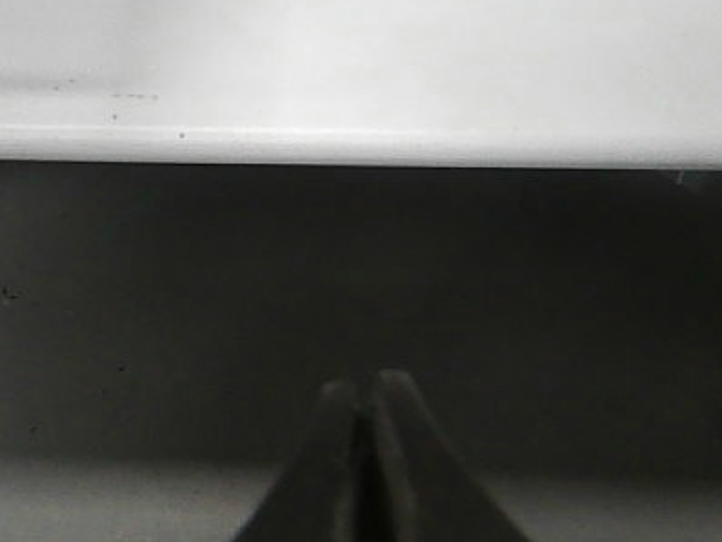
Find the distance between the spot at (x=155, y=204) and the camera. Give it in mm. ~1205 mm.
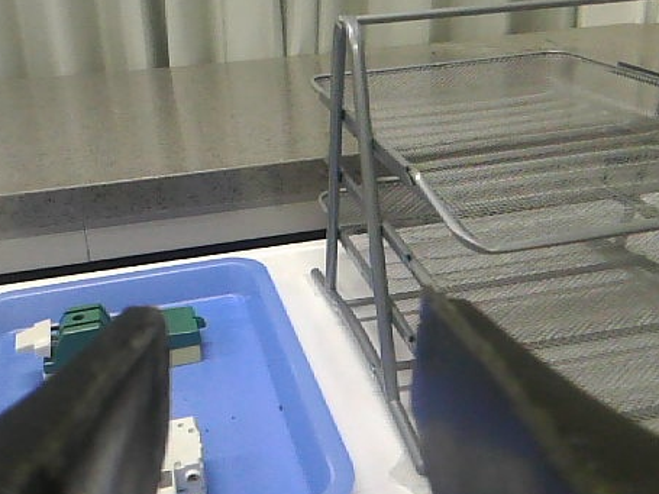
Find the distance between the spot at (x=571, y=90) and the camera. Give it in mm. ~685 mm.
